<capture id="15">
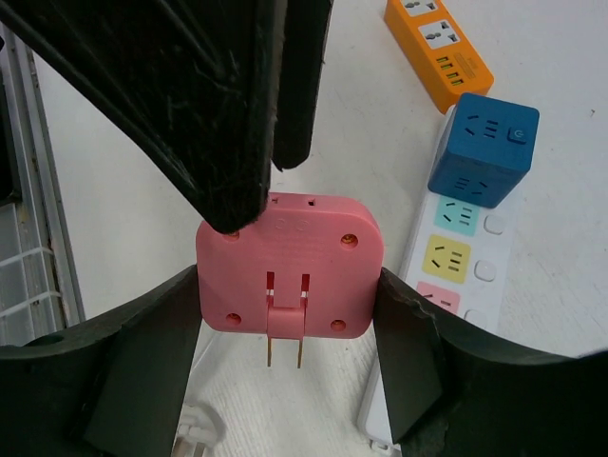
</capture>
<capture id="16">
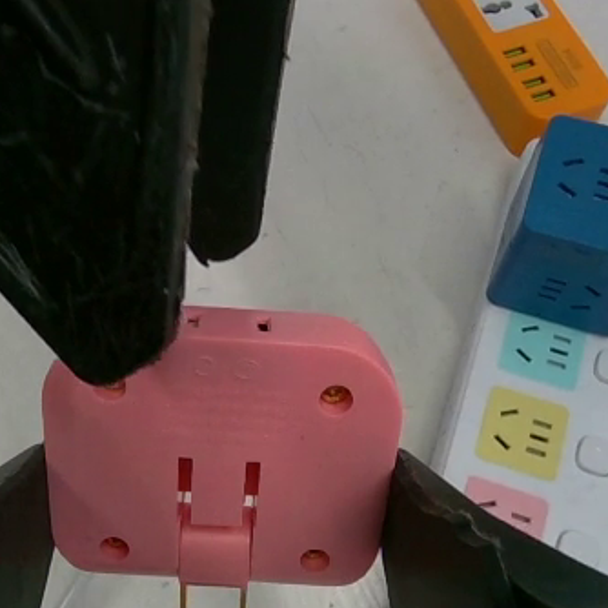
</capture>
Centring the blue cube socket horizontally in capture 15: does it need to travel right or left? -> left
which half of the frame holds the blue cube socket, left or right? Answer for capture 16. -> right
